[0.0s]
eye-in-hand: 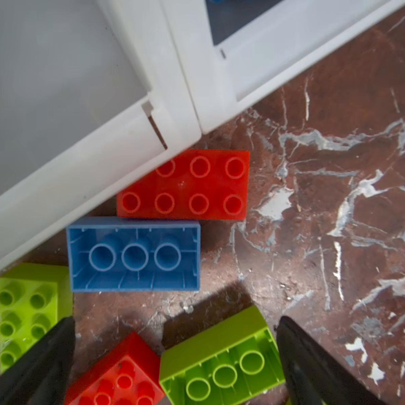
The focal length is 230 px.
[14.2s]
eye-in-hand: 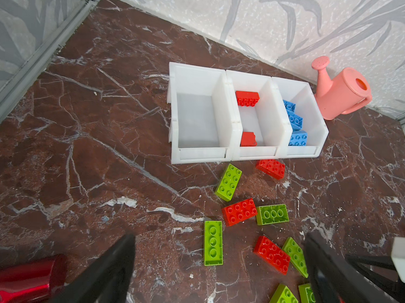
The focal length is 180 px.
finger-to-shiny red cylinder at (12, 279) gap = 27.2 centimetres.
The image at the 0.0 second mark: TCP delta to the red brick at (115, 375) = Left by 3.2 centimetres, down by 4.8 centimetres, forward by 1.0 centimetres.
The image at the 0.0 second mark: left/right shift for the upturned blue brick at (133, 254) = Left by 2.0 centimetres.
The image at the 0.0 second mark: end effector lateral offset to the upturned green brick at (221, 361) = Right by 2.5 centimetres.
